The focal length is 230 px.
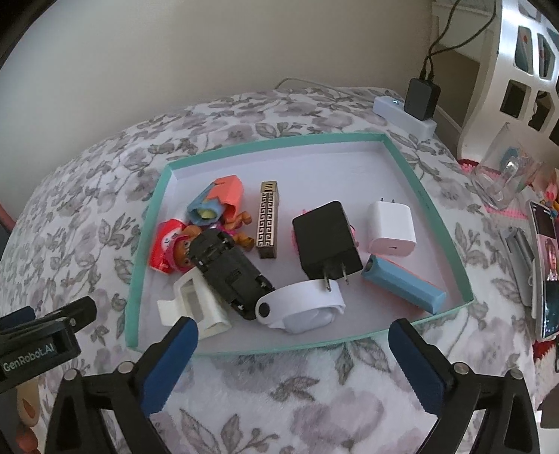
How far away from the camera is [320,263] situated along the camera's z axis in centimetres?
14.4

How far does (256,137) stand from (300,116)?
0.302 feet

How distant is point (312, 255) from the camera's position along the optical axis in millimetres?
149

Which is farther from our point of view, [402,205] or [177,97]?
[177,97]

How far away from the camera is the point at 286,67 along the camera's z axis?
447 millimetres

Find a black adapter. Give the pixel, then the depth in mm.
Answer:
(422,96), 265 mm

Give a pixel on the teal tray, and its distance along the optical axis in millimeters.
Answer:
(132, 286), 176 millimeters

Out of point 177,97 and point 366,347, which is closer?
point 366,347

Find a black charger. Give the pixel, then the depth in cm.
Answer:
(326,241), 15.1 cm

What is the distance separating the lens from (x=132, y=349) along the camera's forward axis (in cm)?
14.1

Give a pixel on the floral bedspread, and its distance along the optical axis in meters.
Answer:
(287, 417), 0.126 meters

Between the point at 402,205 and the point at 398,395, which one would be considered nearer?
the point at 398,395

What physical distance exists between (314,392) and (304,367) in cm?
2.1

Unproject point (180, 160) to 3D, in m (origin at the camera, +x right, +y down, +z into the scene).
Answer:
(-0.132, -0.090, 0.278)

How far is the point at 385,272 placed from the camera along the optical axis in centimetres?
14.6

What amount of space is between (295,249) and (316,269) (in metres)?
0.07

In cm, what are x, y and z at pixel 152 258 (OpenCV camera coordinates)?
(-12.3, 2.7, 19.7)

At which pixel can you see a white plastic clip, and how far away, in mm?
(197, 305), 168 mm

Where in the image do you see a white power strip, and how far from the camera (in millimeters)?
(403, 117), 317 millimeters

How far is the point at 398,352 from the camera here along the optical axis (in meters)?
0.08

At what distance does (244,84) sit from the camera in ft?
1.57

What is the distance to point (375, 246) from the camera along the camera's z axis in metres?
0.19

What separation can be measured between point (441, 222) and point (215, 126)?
14.81 inches
